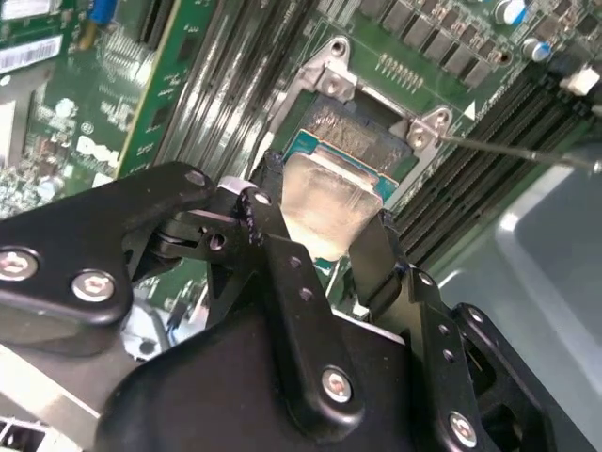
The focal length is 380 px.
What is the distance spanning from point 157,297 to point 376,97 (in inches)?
6.97

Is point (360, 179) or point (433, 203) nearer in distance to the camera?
point (360, 179)

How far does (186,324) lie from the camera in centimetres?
25.0

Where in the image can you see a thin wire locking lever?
(508, 150)

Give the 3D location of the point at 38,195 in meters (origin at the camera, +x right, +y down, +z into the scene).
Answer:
(-0.138, -0.015, 0.195)

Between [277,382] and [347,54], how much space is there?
0.435 ft

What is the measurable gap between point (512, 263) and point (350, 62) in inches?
4.81

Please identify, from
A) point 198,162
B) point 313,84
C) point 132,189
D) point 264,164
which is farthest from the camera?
point 198,162

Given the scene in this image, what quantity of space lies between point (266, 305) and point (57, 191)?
167 mm

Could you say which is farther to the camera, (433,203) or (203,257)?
(433,203)

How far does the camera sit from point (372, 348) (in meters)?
0.084

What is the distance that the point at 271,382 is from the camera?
0.210ft

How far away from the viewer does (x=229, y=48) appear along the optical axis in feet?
0.494

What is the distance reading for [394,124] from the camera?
0.167 metres

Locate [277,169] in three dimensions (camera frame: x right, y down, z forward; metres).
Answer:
(-0.008, -0.020, 0.136)

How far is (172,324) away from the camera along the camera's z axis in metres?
0.233

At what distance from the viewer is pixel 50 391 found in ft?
0.180

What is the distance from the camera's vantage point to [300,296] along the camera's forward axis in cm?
7.8
